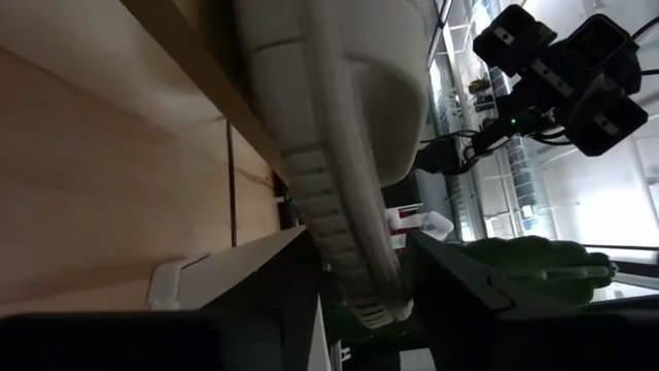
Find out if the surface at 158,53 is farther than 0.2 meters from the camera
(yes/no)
yes
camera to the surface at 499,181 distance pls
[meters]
4.546 meters
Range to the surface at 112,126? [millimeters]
264 millimeters
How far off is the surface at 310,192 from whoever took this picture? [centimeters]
7.7 centimeters
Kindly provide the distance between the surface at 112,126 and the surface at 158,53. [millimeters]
122 millimeters
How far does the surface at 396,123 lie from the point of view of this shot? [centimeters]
8.6 centimeters
